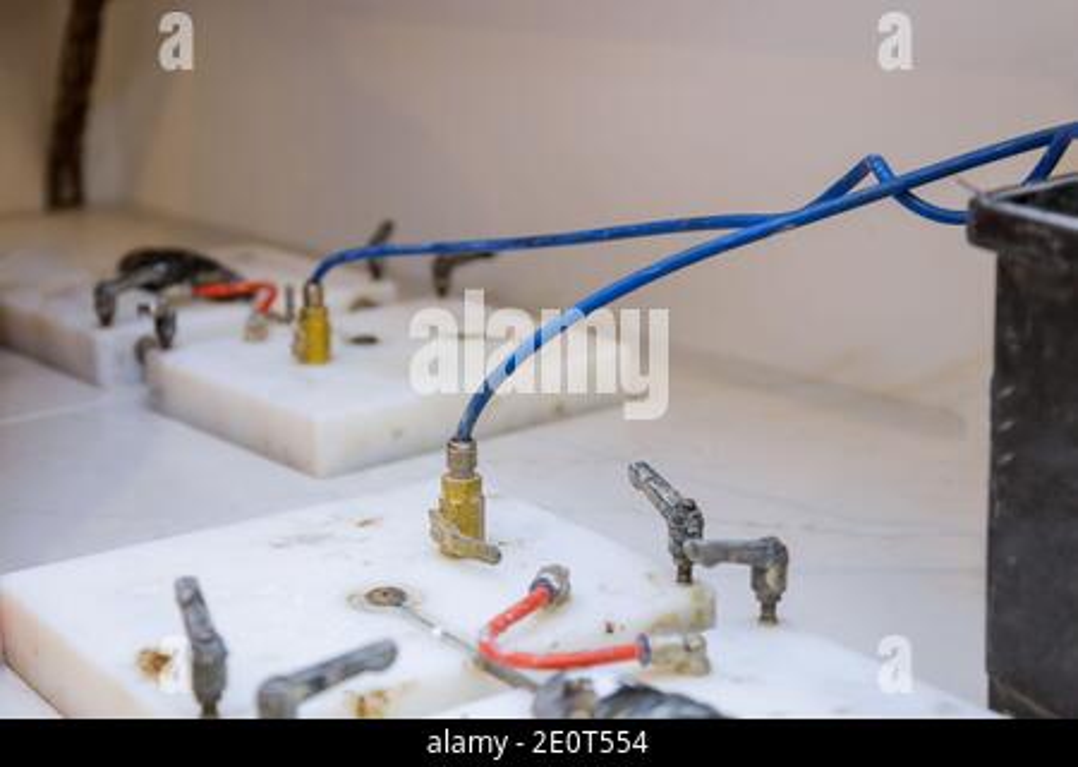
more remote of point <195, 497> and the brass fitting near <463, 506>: point <195, 497>
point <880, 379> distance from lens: 1.97 m
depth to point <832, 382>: 2.01 m
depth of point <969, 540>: 1.67 m
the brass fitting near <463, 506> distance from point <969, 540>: 0.34 m
